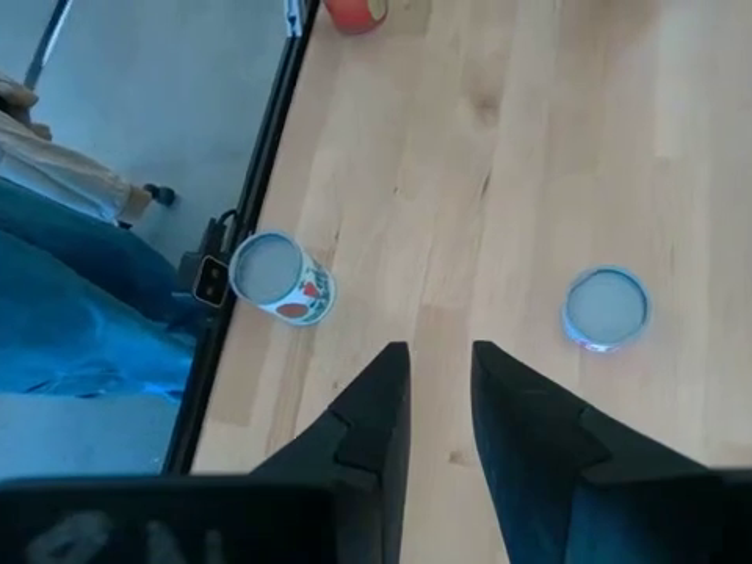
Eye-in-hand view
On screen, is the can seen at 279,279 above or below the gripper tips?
above
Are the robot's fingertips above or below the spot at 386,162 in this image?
below
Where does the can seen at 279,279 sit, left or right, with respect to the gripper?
left
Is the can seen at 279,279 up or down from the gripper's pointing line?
down
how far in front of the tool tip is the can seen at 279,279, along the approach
around 11.9 inches
